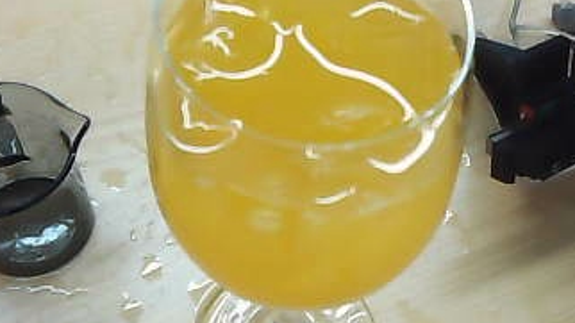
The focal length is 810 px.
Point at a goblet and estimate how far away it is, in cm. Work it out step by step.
Location: (306, 125)
Endpoints: (148, 155), (453, 186)
Size in pixels = sqrt((453 - 148)**2 + (186 - 155)**2) = 307 px
True size ~ 7.1 cm
Depth = focal length * true size / size in pixels = 810 * 7.1 / 307 = 18.7 cm
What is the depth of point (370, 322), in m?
0.34
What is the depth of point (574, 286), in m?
0.36
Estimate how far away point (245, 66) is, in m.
0.18
